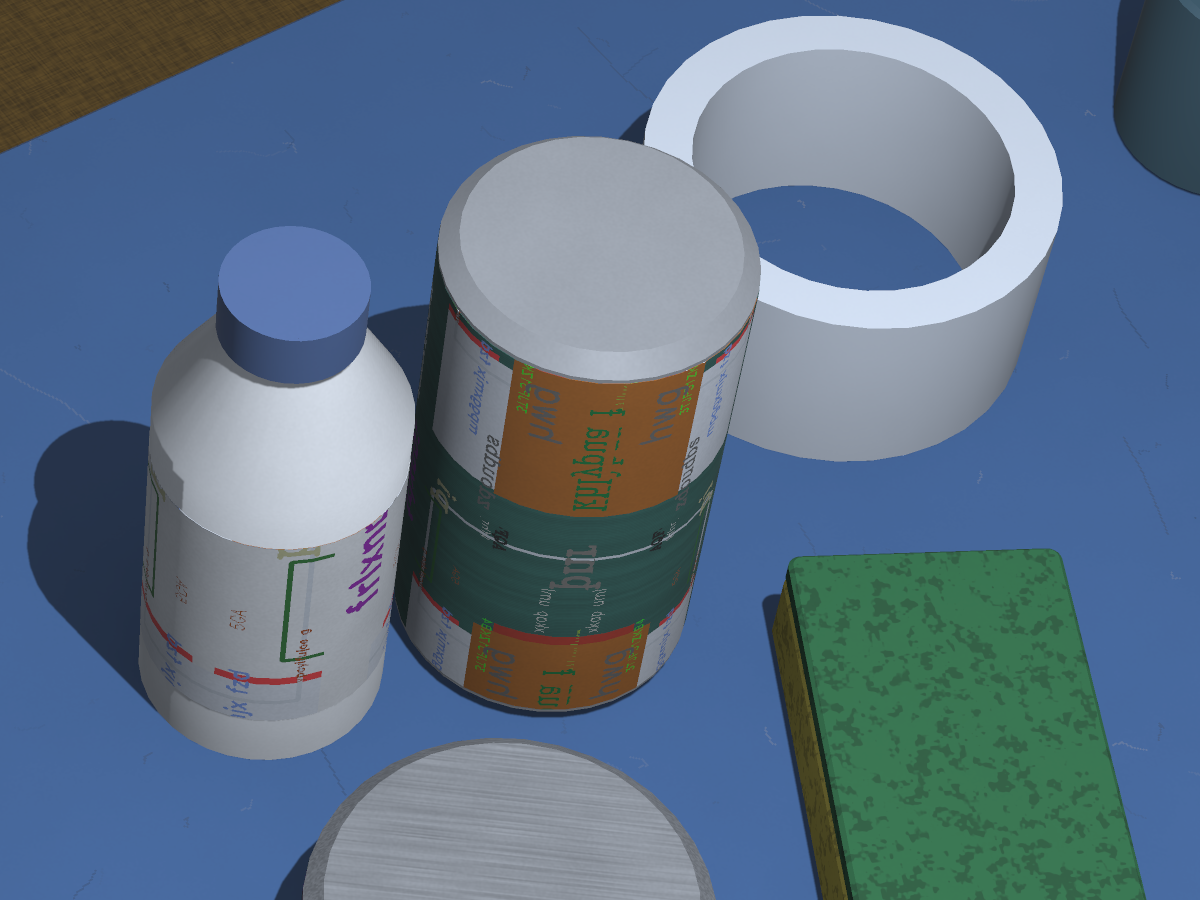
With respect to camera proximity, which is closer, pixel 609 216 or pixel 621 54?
pixel 609 216

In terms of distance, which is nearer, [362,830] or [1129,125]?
[362,830]

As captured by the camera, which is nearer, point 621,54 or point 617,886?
point 617,886

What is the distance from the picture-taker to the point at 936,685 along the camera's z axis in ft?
2.902

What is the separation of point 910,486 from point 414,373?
0.119 metres

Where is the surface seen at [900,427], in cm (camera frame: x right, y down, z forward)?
(7.0, -0.5, 95.0)

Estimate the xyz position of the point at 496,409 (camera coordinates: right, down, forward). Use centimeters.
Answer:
(-2.1, -0.8, 82.5)

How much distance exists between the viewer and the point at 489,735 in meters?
0.896

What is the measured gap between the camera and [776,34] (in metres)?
0.974

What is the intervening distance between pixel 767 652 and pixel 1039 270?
11.0 centimetres

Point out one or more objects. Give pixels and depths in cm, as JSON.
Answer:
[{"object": "bottle", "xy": [274, 504], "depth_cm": 81.6}]

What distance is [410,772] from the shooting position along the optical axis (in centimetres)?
84.5

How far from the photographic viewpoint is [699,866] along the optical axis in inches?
33.10

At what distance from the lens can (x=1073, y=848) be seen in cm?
86.2

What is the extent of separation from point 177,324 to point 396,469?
0.146m

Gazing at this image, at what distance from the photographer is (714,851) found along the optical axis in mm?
884

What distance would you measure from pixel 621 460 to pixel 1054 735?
0.399 ft

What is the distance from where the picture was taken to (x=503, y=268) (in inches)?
32.22
